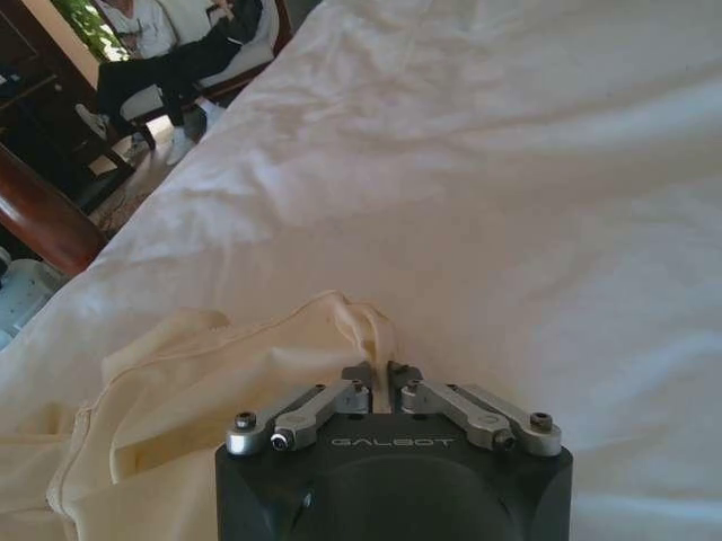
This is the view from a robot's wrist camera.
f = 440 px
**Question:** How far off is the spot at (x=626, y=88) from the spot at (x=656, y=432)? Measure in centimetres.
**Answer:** 28.9 centimetres

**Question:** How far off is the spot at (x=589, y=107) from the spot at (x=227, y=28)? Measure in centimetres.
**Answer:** 295.6 centimetres

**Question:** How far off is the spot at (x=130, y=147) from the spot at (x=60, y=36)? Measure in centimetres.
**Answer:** 152.0 centimetres

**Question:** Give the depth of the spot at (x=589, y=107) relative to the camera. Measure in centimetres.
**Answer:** 36.0 centimetres

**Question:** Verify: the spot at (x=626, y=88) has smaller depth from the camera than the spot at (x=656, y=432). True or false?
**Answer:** false

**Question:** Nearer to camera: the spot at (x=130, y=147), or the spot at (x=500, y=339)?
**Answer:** the spot at (x=500, y=339)

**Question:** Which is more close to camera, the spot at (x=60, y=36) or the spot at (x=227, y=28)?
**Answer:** the spot at (x=227, y=28)

